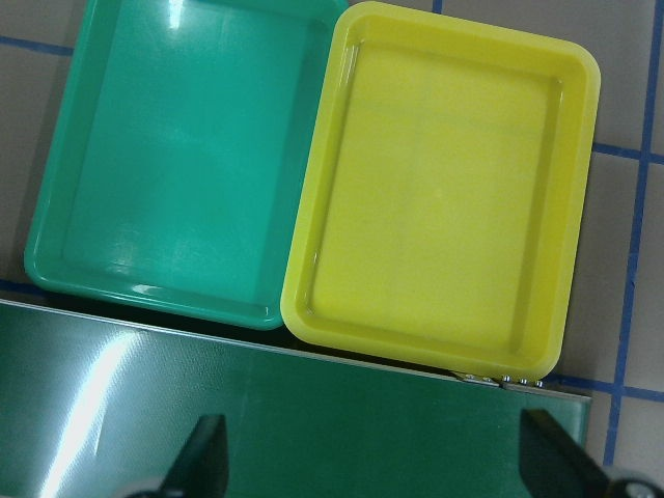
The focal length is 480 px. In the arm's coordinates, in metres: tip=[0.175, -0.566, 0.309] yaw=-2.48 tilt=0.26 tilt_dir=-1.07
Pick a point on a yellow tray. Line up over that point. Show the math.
Yellow tray: pixel (447, 208)
Going straight down, the gripper lands at: (338, 360)
Error right in the image ~ 0.113 m
Error up in the image ~ 0.140 m
Image right, in the arm's axes = (cos(yaw), sin(yaw)) = (cos(-2.48), sin(-2.48)) = (-0.789, -0.614)
Image up, in the arm's axes = (-sin(yaw), cos(yaw)) = (0.614, -0.789)
Move = error right * image right + error up * image up = 0.113 * (-0.789, -0.614) + 0.140 * (0.614, -0.789) = (-0.003, -0.180) m
Target = tip + move = (0.175, -0.566) + (-0.003, -0.180) = (0.172, -0.746) m
Distance to move = sqrt((-0.003)**2 + (-0.180)**2) = 0.180 m
Lined up already (within 0.02 m)? 0.180 >= 0.02, so no
